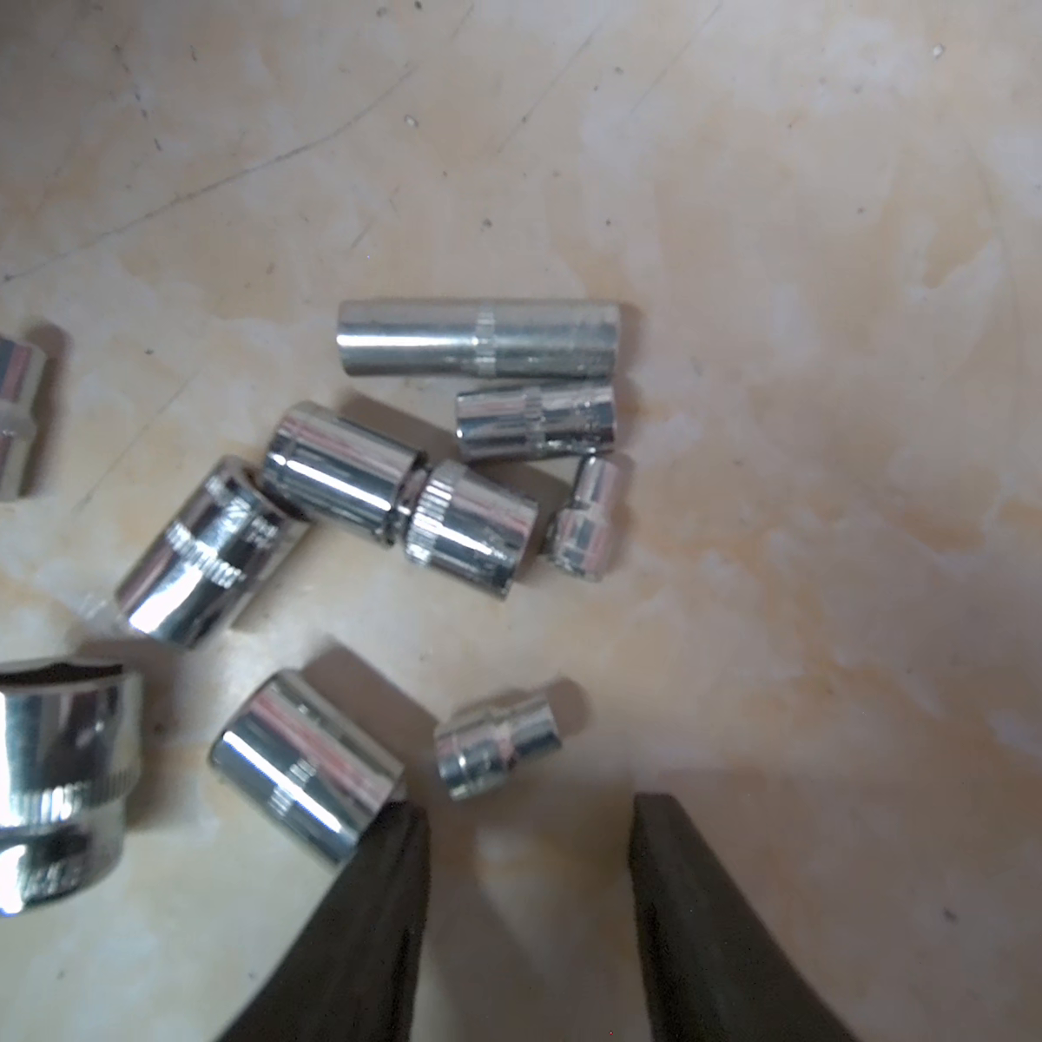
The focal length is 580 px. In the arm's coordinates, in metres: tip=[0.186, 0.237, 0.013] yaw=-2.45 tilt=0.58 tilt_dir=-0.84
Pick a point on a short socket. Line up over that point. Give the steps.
Short socket: at (499, 740)
Spot straight below the gripper: (525, 829)
Error right in the picture ≈ -0.004 m
Error up in the picture ≈ 0.016 m
Picture right, in the arm's axes = (cos(yaw), sin(yaw)) = (cos(-2.45), sin(-2.45)) = (-0.770, -0.638)
Picture up, in the arm's axes = (-sin(yaw), cos(yaw)) = (0.638, -0.770)
Move = error right × picture right + error up × picture up = -0.004 × (-0.770, -0.638) + 0.016 × (0.638, -0.770) = (0.013, -0.010) m
Goal = tip + move = (0.186, 0.237) + (0.013, -0.010) = (0.199, 0.227) m
Distance to move = √(0.013² + (-0.010)²) = 0.016 m
Lined up before moving (within 0.02 m)? 0.016 < 0.02, so yes
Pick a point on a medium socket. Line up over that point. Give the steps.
Medium socket: at (315, 768)
Spot straight below the gripper: (525, 829)
Error right in the picture ≈ -0.032 m
Error up in the picture ≈ 0.013 m
Picture right, in the arm's axes = (cos(yaw), sin(yaw)) = (cos(-2.45), sin(-2.45)) = (-0.770, -0.638)
Picture up, in the arm's axes = (-sin(yaw), cos(yaw)) = (0.638, -0.770)
Move = error right × picture right + error up × picture up = -0.032 × (-0.770, -0.638) + 0.013 × (0.638, -0.770) = (0.033, 0.010) m
Goal = tip + move = (0.186, 0.237) + (0.033, 0.010) = (0.219, 0.247) m
Distance to move = √(0.033² + 0.010²) = 0.034 m
Lined up before moving (within 0.02 m)? 0.034 ≥ 0.02, so no
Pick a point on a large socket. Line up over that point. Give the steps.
Large socket: at (36, 785)
Spot straight below the gripper: (525, 829)
Error right in the picture ≈ -0.069 m
Error up in the picture ≈ 0.012 m
Picture right, in the arm's axes = (cos(yaw), sin(yaw)) = (cos(-2.45), sin(-2.45)) = (-0.770, -0.638)
Picture up, in the arm's axes = (-sin(yaw), cos(yaw)) = (0.638, -0.770)
Move = error right × picture right + error up × picture up = -0.069 × (-0.770, -0.638) + 0.012 × (0.638, -0.770) = (0.061, 0.035) m
Goal = tip + move = (0.186, 0.237) + (0.061, 0.035) = (0.247, 0.272) m
Distance to move = √(0.061² + 0.035²) = 0.070 m
Lined up before moving (within 0.02 m)? 0.070 ≥ 0.02, so no
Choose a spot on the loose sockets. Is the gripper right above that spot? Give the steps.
Loose sockets: at (397, 498)
Spot straight below the gripper: (525, 829)
Error right in the picture ≈ -0.020 m
Error up in the picture ≈ 0.051 m
Picture right, in the arm's axes = (cos(yaw), sin(yaw)) = (cos(-2.45), sin(-2.45)) = (-0.770, -0.638)
Picture up, in the arm's axes = (-sin(yaw), cos(yaw)) = (0.638, -0.770)
Move = error right × picture right + error up × picture up = -0.020 × (-0.770, -0.638) + 0.051 × (0.638, -0.770) = (0.048, -0.027) m
Goal = tip + move = (0.186, 0.237) + (0.048, -0.027) = (0.234, 0.210) m
Distance to move = √(0.048² + (-0.027)²) = 0.055 m
Lined up (within 0.02 m)? 0.055 ≥ 0.02, so no
